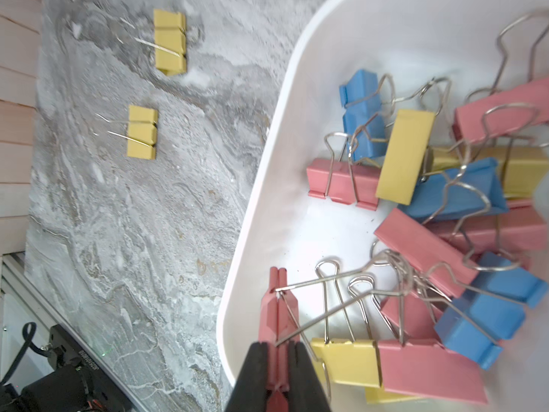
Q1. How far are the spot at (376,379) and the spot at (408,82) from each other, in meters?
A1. 0.178 m

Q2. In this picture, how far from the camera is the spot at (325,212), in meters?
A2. 0.191 m

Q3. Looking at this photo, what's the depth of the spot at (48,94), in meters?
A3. 0.381 m

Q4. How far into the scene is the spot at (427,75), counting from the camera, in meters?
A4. 0.156 m

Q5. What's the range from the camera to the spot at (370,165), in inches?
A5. 6.6 in

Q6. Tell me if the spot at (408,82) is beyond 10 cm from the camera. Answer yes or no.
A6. yes

